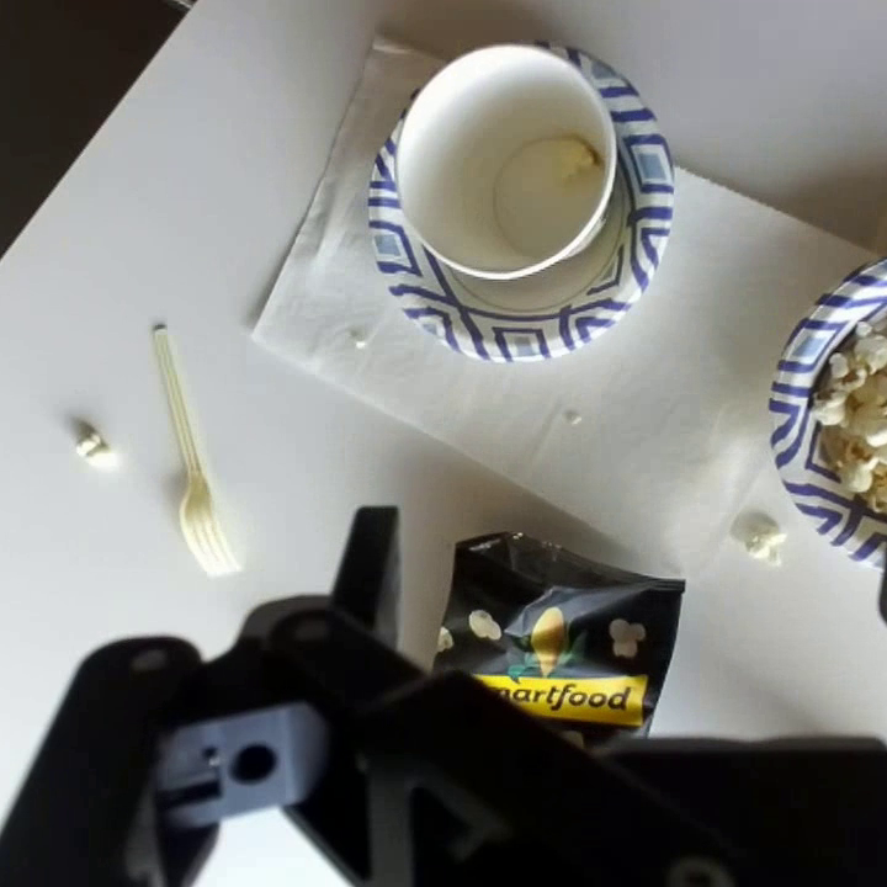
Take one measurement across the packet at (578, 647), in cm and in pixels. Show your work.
Physical size ≈ 11.4 cm
Opposite edges: (446, 608), (666, 673)
Size in the image = √((666 − 446)² + (673 − 608)²) = 229 px
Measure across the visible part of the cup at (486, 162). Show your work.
Physical size ≈ 8.9 cm
Opposite edges: (394, 162), (615, 162)
Size in the image = 615 − 394 = 221 px
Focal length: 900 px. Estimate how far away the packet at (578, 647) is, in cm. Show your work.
Distance from the camera = focal length × physical size ÷ size in the image = 900 × 11.4 ÷ 229 = 44.8 cm
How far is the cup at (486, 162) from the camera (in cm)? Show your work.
Distance from the camera = focal length × physical size ÷ size in the image = 900 × 8.9 ÷ 221 = 36.2 cm
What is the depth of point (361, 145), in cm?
48.7
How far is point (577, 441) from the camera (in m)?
0.473
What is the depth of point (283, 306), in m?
0.511
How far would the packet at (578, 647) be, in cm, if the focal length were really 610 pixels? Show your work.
Distance from the camera = focal length × physical size ÷ size in the image = 610 × 11.4 ÷ 229 = 30.4 cm
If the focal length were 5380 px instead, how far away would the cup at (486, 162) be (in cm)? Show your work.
Distance from the camera = focal length × physical size ÷ size in the image = 5380 × 8.9 ÷ 221 = 216.7 cm
